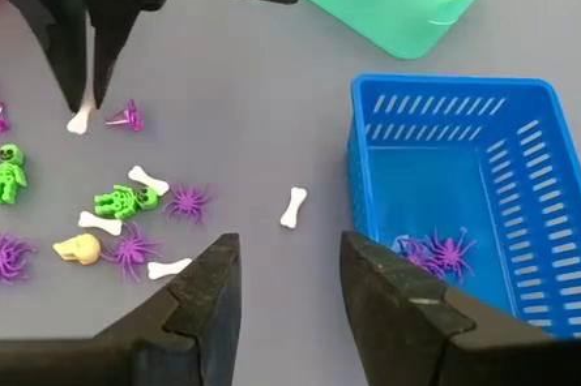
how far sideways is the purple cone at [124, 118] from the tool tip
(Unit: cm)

8.9 cm left

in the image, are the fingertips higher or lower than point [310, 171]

lower

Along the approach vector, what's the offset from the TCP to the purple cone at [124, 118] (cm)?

17.2 cm

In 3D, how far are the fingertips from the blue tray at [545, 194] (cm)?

19.2 cm

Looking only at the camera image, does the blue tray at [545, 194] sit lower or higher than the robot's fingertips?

higher

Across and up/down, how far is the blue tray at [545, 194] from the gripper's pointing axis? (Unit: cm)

15.0 cm right, then 2.9 cm down

